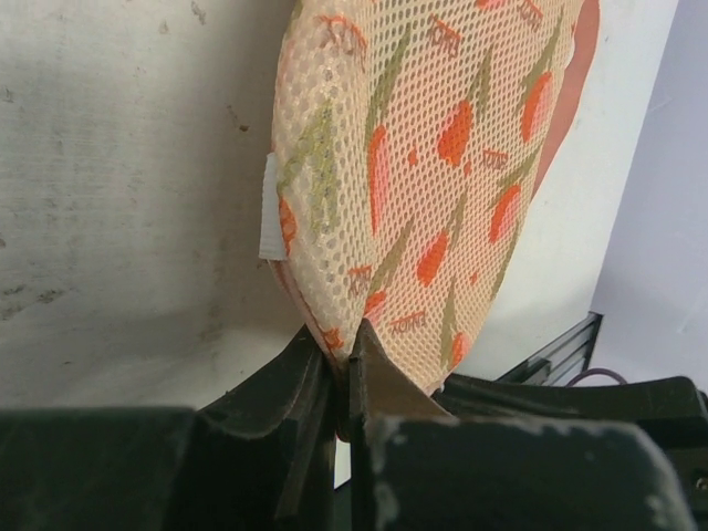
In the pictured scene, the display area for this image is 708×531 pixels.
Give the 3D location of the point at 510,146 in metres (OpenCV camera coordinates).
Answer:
(0.066, -0.050, 0.200)

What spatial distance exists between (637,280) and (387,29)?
61.3 centimetres

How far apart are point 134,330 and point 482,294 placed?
0.473 feet

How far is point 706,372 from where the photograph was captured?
58.0cm

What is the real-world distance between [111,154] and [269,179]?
0.04 m

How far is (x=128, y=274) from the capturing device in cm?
13.1

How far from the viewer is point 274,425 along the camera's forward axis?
0.07 metres

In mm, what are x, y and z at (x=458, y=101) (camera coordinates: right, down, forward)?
(36, -56, 163)

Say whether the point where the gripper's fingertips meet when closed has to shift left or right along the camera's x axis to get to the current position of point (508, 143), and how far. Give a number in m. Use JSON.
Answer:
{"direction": "right", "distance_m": 0.067}

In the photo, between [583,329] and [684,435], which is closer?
[684,435]

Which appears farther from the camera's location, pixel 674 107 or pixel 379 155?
pixel 674 107

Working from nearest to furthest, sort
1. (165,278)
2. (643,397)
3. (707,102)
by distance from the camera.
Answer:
(165,278), (643,397), (707,102)

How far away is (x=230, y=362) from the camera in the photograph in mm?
168

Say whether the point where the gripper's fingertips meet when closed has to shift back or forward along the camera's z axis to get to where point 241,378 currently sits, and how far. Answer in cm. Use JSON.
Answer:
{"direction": "forward", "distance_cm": 2.4}

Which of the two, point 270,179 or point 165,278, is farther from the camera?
point 165,278

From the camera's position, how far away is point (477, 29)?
0.526 feet

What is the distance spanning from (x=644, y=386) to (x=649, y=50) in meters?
0.42

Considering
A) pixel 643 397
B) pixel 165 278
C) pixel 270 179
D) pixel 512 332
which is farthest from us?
pixel 512 332

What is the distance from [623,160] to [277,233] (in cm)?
53.2

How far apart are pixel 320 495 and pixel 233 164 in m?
0.10

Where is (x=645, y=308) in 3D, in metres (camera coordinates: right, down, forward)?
(0.380, 0.056, 0.615)

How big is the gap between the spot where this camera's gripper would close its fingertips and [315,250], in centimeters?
5.1

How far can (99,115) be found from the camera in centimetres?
11.4

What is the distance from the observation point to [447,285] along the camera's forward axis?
188mm

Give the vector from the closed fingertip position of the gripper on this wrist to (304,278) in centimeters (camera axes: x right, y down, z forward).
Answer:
(-0.7, -1.6, -4.4)

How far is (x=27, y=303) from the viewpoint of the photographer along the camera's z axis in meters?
0.11

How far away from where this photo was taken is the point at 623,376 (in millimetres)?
645
